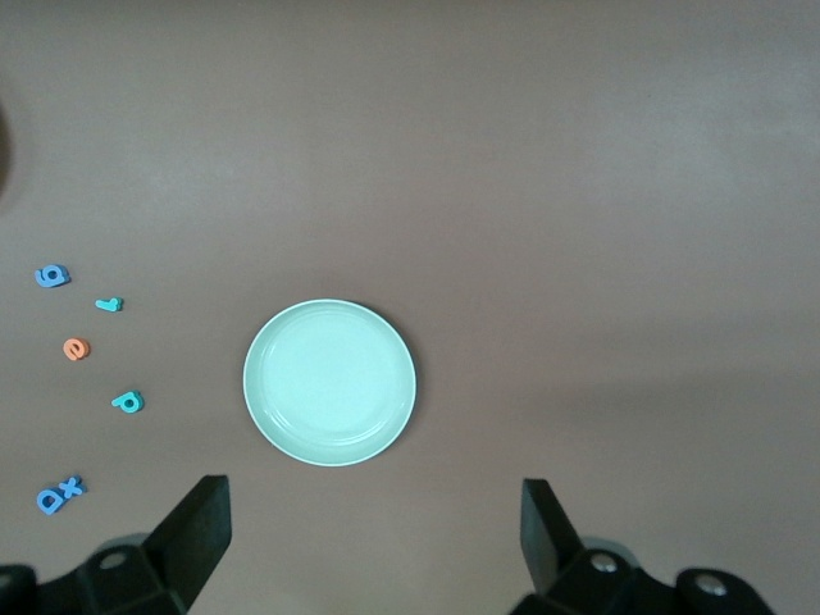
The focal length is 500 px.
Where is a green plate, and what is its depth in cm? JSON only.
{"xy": [331, 381], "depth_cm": 58.6}
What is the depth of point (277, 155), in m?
0.551
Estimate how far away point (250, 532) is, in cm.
62.6
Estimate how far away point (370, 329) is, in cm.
57.1
